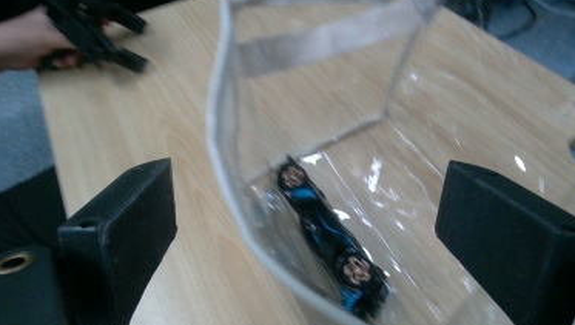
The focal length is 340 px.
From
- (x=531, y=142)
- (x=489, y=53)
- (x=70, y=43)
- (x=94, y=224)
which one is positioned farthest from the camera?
(x=489, y=53)

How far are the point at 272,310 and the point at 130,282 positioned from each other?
0.234m

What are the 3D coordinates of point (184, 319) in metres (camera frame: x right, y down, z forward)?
(-0.087, 0.132, 0.276)

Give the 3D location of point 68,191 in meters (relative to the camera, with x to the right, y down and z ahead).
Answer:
(-0.236, 0.032, 0.349)

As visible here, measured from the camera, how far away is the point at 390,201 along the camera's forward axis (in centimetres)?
34.3

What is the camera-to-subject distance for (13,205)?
38.1 cm

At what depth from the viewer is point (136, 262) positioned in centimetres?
7.3

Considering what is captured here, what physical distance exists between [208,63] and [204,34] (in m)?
0.073

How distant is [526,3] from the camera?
1.708 metres

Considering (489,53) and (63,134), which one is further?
(489,53)

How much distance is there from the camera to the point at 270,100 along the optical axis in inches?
16.79

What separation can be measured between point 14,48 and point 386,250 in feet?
1.640

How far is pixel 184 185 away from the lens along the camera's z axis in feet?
1.158

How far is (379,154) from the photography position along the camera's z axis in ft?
1.235

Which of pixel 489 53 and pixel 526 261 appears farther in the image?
pixel 489 53

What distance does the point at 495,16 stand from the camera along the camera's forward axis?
165.1 cm

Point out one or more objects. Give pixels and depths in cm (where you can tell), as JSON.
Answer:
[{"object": "clear plastic bag", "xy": [376, 100]}, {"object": "black-and-blue toy car", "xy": [327, 236], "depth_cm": 25.5}]

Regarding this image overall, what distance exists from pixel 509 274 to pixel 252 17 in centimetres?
54.0
